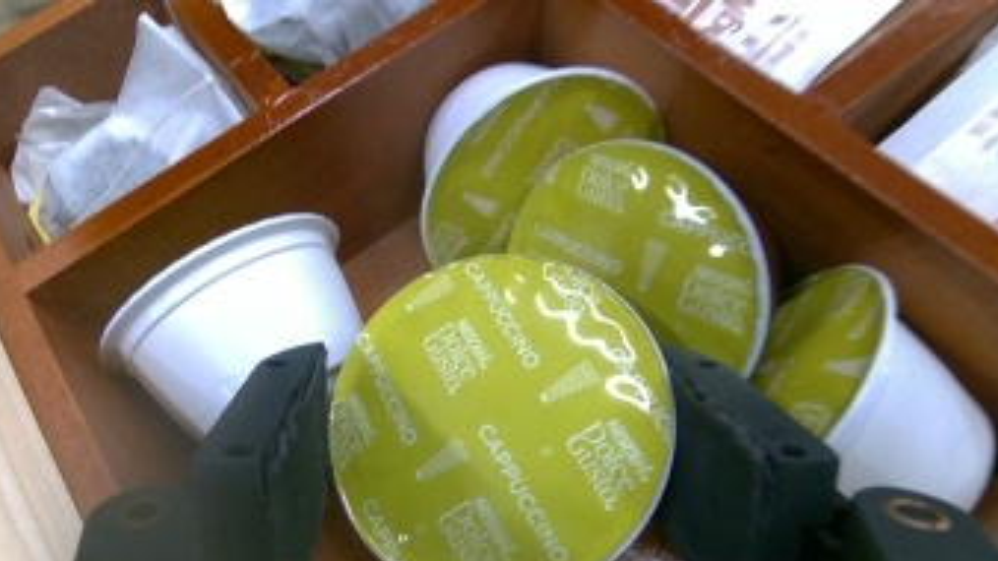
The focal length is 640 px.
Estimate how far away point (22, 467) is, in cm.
15.6
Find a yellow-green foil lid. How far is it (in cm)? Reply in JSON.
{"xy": [438, 447], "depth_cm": 8.7}
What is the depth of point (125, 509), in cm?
6.5
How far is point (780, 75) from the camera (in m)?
0.129
